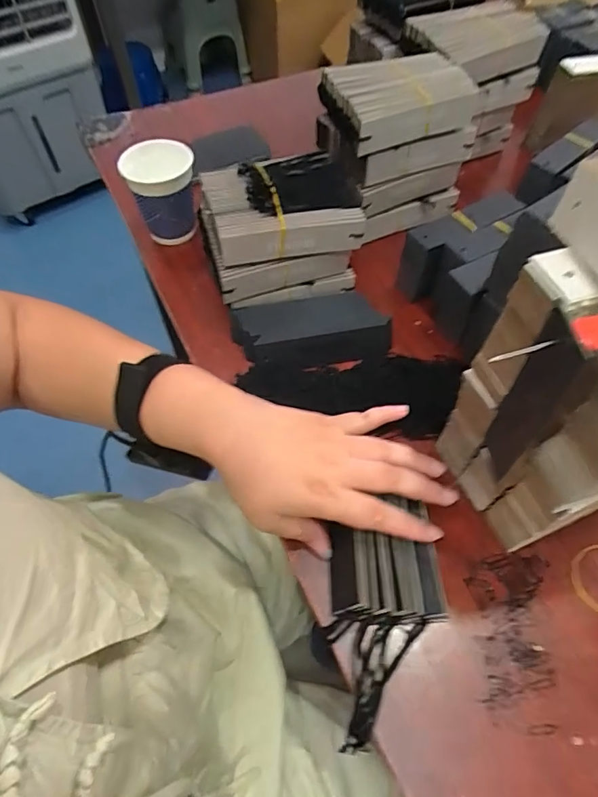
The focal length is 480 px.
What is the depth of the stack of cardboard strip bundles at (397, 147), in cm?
51.5
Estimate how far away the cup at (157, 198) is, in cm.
52.1
